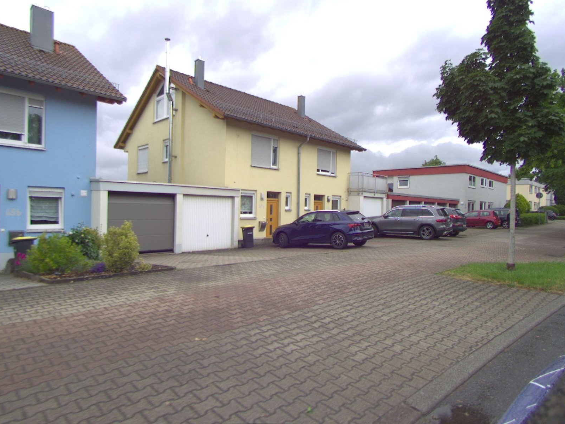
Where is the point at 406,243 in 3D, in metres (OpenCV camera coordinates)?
(5.03, 1.22, 14.62)

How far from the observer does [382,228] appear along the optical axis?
18.9m

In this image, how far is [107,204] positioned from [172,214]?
7.86 ft

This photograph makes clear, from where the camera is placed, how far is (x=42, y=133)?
33.9 ft

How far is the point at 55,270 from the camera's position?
637cm

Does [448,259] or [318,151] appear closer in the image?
[448,259]

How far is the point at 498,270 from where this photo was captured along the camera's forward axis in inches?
308

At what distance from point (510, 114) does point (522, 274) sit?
3.43 meters

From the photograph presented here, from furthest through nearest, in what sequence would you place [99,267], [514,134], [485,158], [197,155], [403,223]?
1. [403,223]
2. [197,155]
3. [485,158]
4. [514,134]
5. [99,267]

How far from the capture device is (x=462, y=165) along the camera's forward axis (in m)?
36.4

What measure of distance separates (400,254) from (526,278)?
3.97m

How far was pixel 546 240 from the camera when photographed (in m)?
18.4

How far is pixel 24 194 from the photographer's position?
10.0 m

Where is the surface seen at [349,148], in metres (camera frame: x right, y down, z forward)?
(4.23, -3.89, 22.45)

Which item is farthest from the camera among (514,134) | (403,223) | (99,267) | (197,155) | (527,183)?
(527,183)

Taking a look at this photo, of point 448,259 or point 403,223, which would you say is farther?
point 403,223

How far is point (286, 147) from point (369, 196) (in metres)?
7.43

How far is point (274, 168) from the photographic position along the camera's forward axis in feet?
58.0

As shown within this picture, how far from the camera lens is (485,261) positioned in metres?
9.69

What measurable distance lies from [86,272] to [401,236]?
15.4m

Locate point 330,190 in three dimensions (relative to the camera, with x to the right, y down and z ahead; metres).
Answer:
(2.83, -1.21, 21.11)

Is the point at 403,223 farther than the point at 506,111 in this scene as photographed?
Yes

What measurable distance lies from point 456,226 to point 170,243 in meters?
15.0
